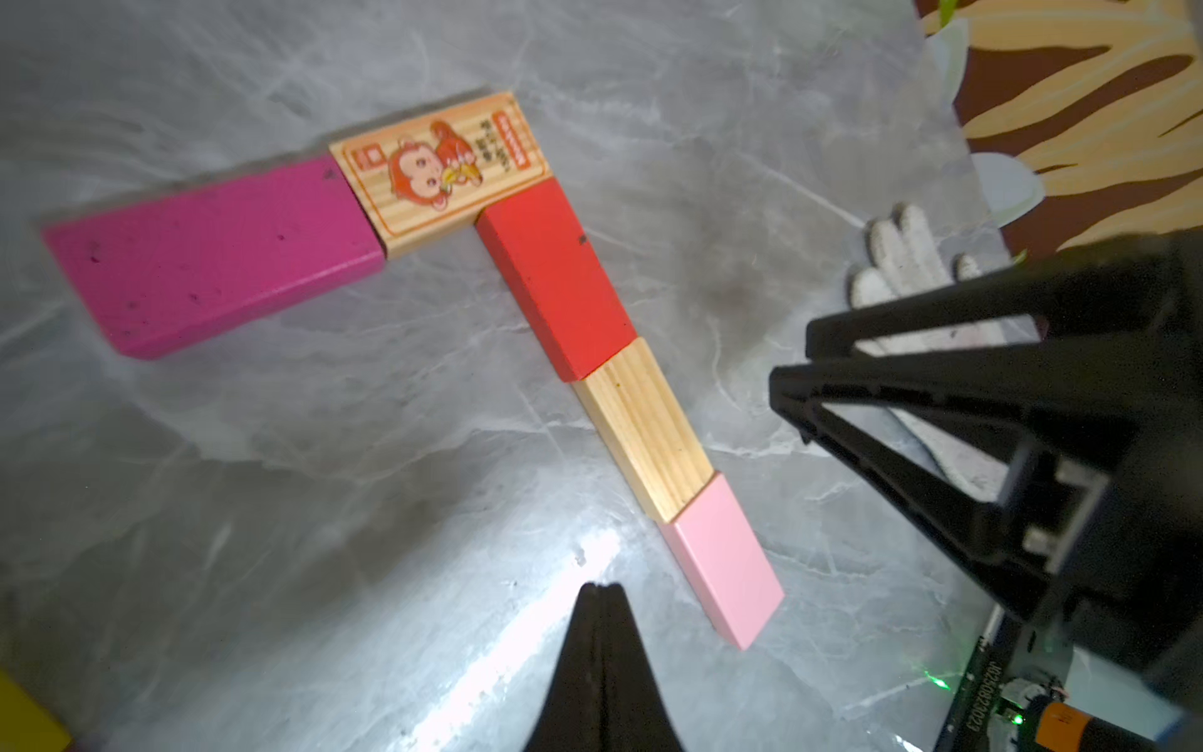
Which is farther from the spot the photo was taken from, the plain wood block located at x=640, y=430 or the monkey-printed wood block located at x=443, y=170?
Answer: plain wood block
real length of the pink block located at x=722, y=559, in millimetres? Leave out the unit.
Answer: 60
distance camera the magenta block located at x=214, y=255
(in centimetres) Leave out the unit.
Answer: 10.2
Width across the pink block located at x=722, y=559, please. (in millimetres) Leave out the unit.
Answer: 32
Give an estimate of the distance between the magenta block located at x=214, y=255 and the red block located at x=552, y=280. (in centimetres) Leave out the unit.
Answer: 8.7
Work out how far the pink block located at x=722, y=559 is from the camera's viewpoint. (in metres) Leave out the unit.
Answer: 0.164
